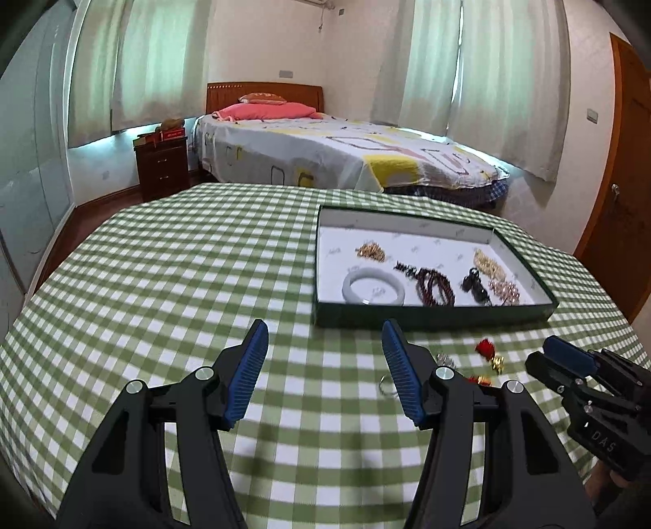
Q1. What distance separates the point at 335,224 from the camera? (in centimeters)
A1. ~39.0 cm.

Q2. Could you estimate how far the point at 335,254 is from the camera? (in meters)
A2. ~0.330 m.

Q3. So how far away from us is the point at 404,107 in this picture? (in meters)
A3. ~1.732 m.

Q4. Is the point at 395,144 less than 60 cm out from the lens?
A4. No.

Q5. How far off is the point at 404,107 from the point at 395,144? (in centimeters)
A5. ~115.1 cm.

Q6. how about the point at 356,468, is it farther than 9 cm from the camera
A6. Yes.

